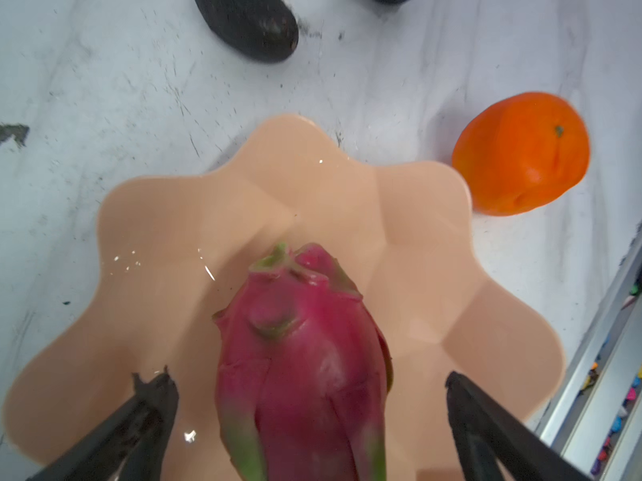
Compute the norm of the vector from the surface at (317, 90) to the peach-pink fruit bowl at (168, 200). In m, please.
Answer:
Roughly 0.154 m.
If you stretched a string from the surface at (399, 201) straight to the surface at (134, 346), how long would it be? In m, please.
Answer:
Just about 0.174 m.
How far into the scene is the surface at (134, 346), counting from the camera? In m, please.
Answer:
I'd say 0.152 m.
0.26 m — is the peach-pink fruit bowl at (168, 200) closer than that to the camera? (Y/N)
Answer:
Y
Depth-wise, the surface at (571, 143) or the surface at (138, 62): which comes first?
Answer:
The surface at (571, 143) is the nearer one.
